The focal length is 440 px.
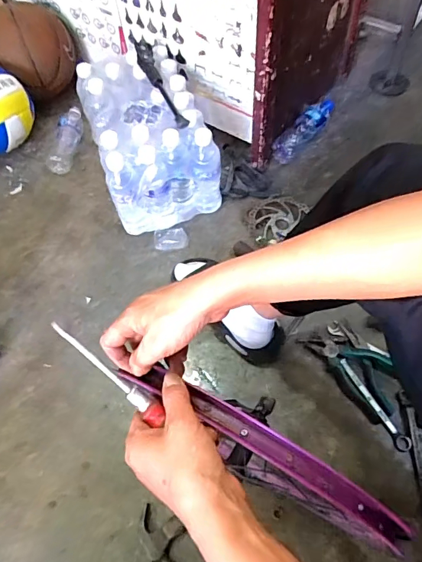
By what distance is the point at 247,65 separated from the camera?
3.105 ft

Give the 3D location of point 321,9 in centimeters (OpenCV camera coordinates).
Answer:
(23.6, -58.0, 93.9)

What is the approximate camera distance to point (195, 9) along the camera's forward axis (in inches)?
36.20

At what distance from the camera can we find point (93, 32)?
3.835 feet

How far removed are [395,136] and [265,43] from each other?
1.763 ft

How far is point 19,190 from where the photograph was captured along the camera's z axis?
1.104 m

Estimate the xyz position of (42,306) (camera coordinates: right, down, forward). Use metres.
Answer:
(-0.356, 0.054, 0.929)

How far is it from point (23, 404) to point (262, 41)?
0.815 meters

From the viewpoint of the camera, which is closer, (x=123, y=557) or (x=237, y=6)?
(x=123, y=557)

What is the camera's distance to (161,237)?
1.013m

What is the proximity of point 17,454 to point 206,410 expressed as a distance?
0.542m

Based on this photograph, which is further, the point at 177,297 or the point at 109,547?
the point at 109,547

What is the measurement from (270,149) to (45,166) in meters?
0.574

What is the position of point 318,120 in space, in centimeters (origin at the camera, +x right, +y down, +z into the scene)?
(27.4, -41.1, 112.2)

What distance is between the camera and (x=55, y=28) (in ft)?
3.811

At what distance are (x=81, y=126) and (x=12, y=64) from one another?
0.726 ft

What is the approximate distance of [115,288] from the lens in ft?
3.152

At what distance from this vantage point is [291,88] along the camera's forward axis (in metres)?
1.080

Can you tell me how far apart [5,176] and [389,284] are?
41.52 inches

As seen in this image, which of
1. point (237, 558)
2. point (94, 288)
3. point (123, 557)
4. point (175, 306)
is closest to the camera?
point (237, 558)

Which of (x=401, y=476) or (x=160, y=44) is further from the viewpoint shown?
(x=160, y=44)

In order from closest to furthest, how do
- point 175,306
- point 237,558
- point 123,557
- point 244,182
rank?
point 237,558
point 175,306
point 123,557
point 244,182

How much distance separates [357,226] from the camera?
0.371m
